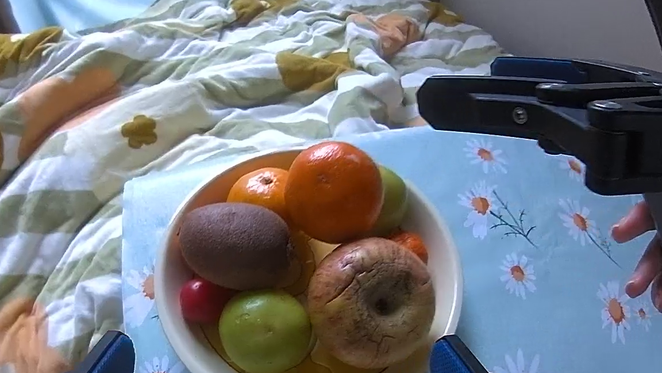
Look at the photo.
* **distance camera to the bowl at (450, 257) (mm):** 217
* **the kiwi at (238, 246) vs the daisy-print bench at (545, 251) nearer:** kiwi
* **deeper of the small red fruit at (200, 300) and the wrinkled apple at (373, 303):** small red fruit
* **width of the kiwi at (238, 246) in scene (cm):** 6.3
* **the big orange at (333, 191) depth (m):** 0.185
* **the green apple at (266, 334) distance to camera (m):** 0.175
